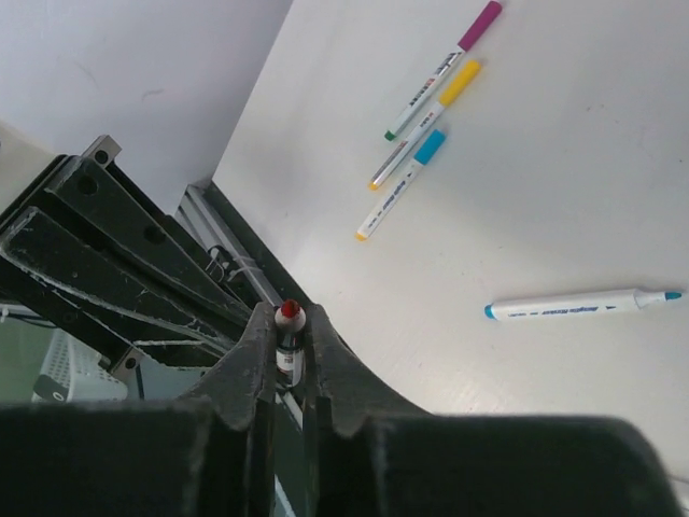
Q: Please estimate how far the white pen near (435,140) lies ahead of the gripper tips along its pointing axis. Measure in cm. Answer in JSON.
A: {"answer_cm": 25.2}
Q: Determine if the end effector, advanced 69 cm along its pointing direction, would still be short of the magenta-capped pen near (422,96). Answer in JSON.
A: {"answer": false}
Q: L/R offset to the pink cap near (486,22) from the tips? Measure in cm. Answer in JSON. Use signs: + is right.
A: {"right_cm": 16.1}
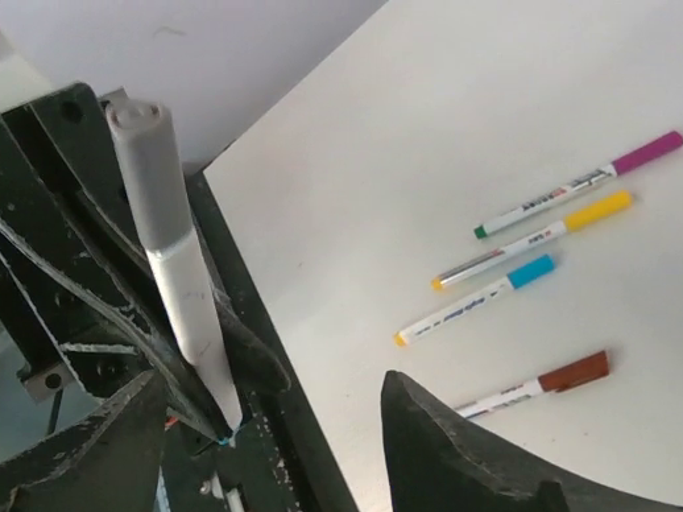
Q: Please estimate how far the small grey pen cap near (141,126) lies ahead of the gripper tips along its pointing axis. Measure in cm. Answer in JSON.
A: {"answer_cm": 1.3}
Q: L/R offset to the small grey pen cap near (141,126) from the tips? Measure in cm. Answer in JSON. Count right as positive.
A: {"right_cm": -2.4}
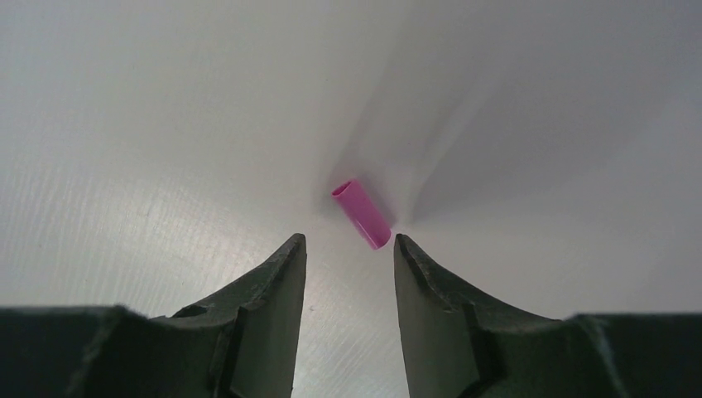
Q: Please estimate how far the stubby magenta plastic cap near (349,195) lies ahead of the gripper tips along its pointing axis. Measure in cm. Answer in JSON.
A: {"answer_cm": 1.7}
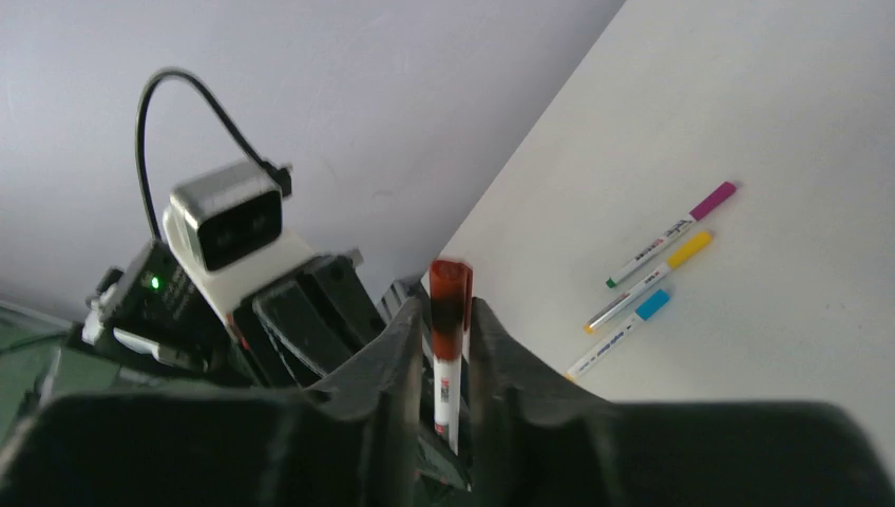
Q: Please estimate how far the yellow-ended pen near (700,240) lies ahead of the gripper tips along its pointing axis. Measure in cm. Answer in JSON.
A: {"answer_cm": 17.6}
